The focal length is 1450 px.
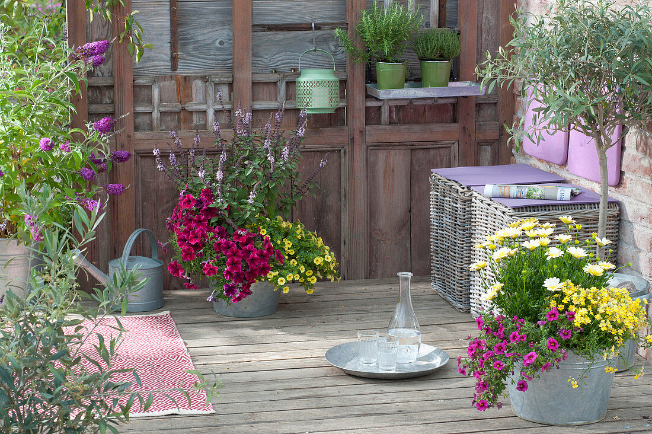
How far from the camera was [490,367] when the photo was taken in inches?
170

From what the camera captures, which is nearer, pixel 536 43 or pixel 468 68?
pixel 536 43

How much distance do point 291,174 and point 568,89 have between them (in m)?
2.22

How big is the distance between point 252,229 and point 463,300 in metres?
1.04

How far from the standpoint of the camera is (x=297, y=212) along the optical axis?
7.59 meters

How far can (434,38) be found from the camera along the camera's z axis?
7.11 m

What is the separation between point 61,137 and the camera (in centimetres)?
646

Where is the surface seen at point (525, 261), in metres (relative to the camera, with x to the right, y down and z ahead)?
(0.62, 0.14, 4.47)

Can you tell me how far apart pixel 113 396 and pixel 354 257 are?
4.42m

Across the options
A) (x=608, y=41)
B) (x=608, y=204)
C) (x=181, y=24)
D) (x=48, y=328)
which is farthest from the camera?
(x=181, y=24)

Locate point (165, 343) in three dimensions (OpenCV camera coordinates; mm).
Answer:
(-655, 515, 5898)

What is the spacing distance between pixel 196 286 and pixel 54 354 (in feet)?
12.5

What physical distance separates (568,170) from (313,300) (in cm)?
141

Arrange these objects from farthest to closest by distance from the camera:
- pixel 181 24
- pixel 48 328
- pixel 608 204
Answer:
pixel 181 24 → pixel 608 204 → pixel 48 328

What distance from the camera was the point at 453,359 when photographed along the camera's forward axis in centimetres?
564

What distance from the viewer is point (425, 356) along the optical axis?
5.53 metres

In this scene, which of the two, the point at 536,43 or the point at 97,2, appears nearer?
the point at 536,43

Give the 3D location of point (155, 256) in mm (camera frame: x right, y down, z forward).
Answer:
(-807, 187, 6864)

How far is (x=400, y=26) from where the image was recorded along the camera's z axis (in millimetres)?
6995

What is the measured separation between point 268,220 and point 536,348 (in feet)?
8.33

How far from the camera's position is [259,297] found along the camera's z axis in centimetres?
658

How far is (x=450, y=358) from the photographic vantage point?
567 cm
